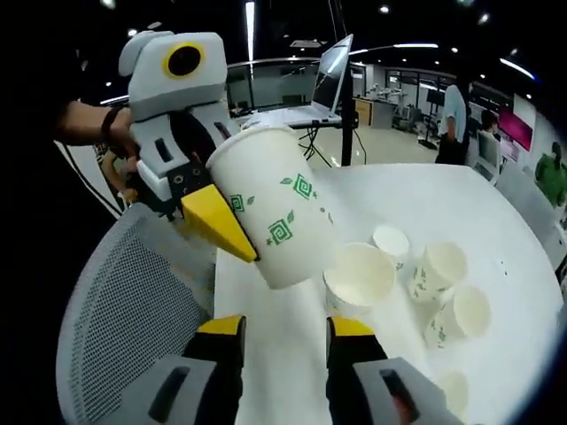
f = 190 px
<question>Is the paper cup's width under 7.9 cm?</question>
<answer>Yes</answer>
<question>Give the depth of the paper cup relative to the camera. (Unit: cm)</question>
<answer>8.7 cm</answer>
